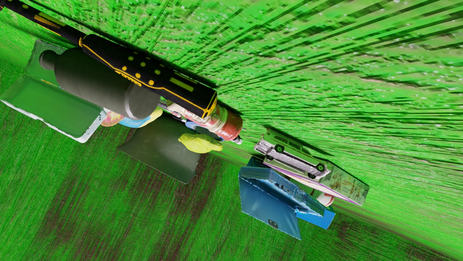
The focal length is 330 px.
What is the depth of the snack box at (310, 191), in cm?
95.0
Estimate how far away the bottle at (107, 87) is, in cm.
48.2
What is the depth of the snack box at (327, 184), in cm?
62.9
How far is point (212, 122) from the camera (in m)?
0.434
